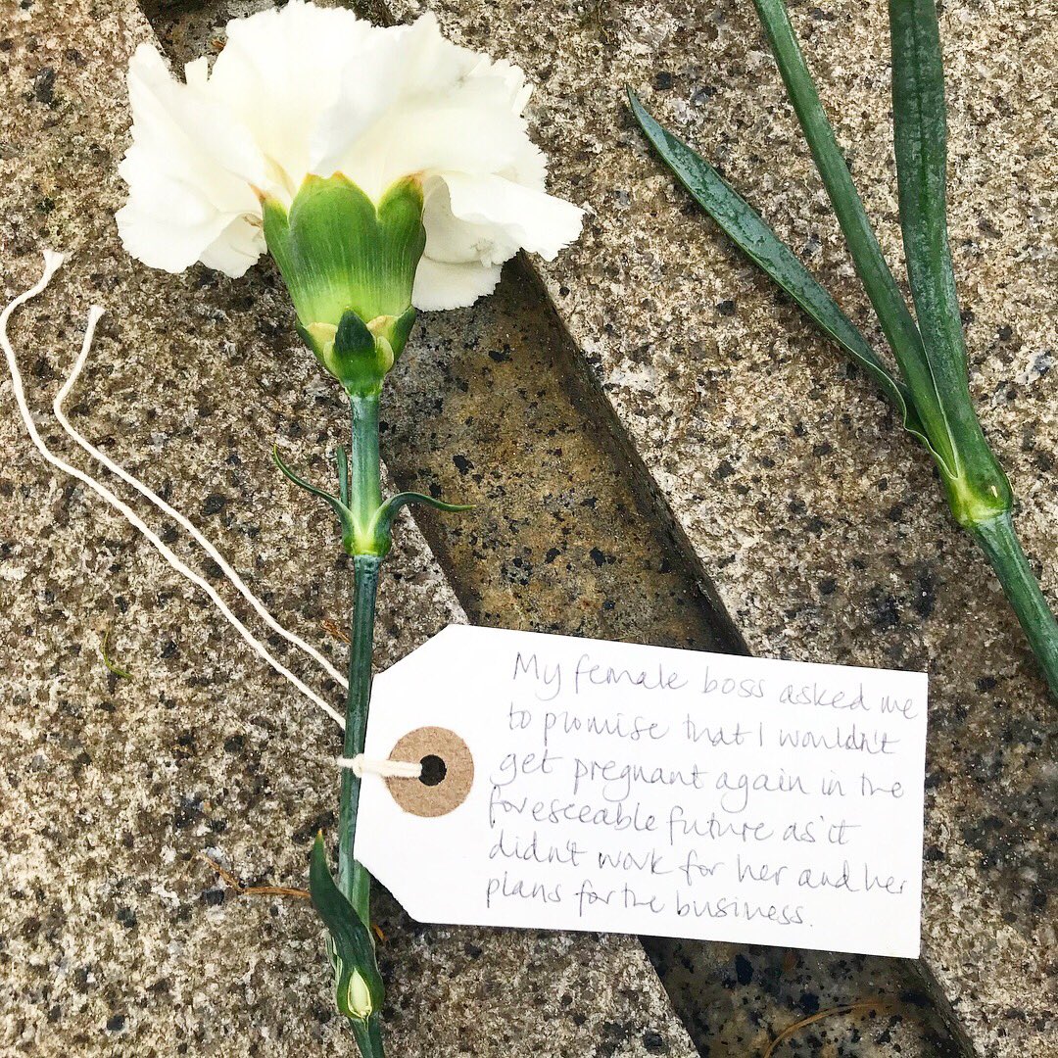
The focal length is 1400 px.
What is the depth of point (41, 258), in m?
0.220
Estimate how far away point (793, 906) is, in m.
0.211
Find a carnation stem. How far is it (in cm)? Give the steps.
Pixel: (357, 726)
Endpoints: (360, 916), (362, 554)
Size in pixels = sqrt((362 - 360)^2 + (916 - 554)^2) = 362 px
Physical size ≈ 4.8 cm
Depth = focal length * physical size / size in pixels = 1400 * 4.8 / 362 = 18.6 cm
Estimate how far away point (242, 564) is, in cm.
21.6
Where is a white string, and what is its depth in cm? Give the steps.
Pixel: (172, 511)
Endpoints: (68, 378), (344, 686)
Size in pixels = sqrt((344 - 68)^2 + (686 - 378)^2) = 414 px
Physical size ≈ 6.3 cm
Depth = focal length * physical size / size in pixels = 1400 * 6.3 / 414 = 21.3 cm
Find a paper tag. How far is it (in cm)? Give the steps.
Pixel: (648, 791)
Endpoints: (368, 756), (918, 820)
Size in pixels = sqrt((918 - 368)^2 + (820 - 756)^2) = 554 px
Physical size ≈ 8.4 cm
Depth = focal length * physical size / size in pixels = 1400 * 8.4 / 554 = 21.2 cm
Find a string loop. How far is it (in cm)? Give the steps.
Pixel: (381, 767)
Endpoints: (338, 763), (421, 771)
Size in pixels = sqrt((421 - 338)^2 + (771 - 763)^2) = 83 px
Physical size ≈ 1.1 cm
Depth = focal length * physical size / size in pixels = 1400 * 1.1 / 83 = 18.6 cm
